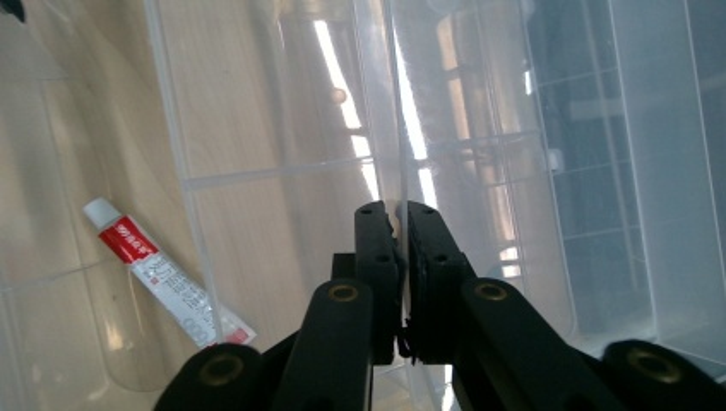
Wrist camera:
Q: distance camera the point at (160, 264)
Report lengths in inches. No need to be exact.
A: 9 in.
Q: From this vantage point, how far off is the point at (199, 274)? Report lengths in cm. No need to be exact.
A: 26 cm.
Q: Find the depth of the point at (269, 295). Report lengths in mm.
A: 267 mm.
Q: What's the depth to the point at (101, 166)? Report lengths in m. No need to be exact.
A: 0.24 m.
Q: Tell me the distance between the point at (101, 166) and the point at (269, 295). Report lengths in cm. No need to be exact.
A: 14 cm.
